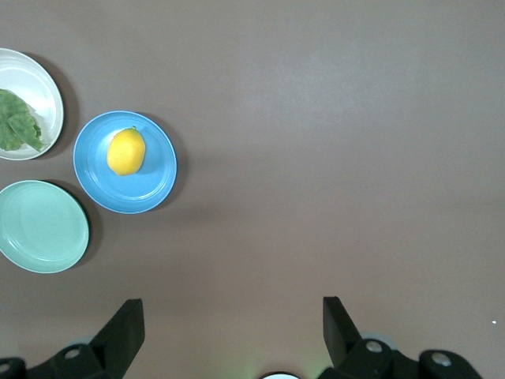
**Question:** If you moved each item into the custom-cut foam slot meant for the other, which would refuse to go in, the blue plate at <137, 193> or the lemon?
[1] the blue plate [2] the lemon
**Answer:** [1]

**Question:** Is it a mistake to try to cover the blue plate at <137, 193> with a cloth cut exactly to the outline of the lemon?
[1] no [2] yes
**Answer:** [2]

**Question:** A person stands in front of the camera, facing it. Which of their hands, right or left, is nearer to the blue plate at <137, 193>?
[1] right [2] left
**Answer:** [1]

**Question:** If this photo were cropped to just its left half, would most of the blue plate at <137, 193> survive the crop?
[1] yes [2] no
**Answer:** [1]

